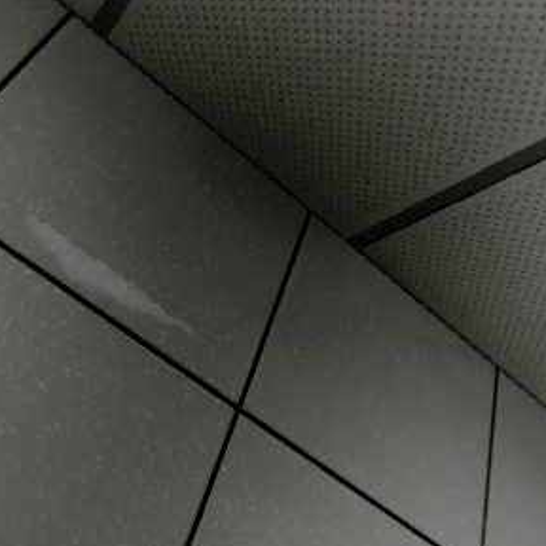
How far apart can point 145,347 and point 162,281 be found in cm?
18

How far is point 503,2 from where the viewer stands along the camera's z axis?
128 centimetres

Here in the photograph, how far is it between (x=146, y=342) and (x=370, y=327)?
78cm

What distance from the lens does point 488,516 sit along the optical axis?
1.98 metres

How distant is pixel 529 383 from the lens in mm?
2268

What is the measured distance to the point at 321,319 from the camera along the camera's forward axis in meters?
1.81

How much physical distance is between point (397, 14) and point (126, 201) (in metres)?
0.77

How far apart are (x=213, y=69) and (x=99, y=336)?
30.4 inches

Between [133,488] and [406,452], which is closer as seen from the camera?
[133,488]

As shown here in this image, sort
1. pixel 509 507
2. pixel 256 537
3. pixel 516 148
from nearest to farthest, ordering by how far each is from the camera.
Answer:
pixel 256 537 < pixel 516 148 < pixel 509 507

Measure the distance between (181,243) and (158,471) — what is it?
566 millimetres

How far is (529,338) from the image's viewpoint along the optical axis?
2077mm

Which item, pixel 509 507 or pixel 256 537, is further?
pixel 509 507

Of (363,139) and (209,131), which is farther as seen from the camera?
(209,131)

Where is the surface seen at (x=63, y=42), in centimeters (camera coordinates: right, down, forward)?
(-57, -62, 155)

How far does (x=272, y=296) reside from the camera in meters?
1.72

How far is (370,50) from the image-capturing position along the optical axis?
1.44 meters

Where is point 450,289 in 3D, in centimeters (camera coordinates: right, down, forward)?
(54, 4, 200)

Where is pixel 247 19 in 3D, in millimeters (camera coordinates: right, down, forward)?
(-69, -623, 1457)

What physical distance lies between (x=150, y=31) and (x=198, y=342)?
2.71 feet

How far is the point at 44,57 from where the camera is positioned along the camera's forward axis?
149 cm

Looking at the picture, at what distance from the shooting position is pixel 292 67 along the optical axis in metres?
1.53

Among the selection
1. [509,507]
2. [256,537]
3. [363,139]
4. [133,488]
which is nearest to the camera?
[133,488]
